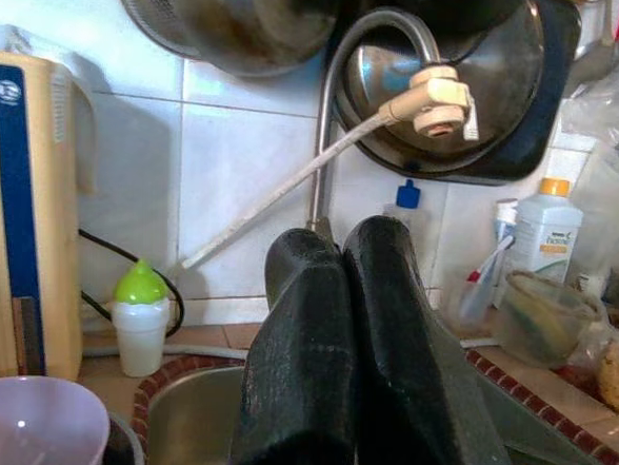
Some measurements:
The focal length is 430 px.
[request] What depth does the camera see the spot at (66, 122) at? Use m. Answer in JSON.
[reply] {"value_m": 0.341}
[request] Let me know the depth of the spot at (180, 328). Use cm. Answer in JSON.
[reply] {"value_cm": 52.8}
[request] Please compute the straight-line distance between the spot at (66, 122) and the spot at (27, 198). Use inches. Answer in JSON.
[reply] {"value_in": 3.0}
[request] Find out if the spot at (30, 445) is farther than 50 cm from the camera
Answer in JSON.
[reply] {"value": false}
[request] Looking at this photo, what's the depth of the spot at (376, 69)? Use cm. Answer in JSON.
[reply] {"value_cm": 49.0}
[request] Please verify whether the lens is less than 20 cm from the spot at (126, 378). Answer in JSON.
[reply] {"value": false}
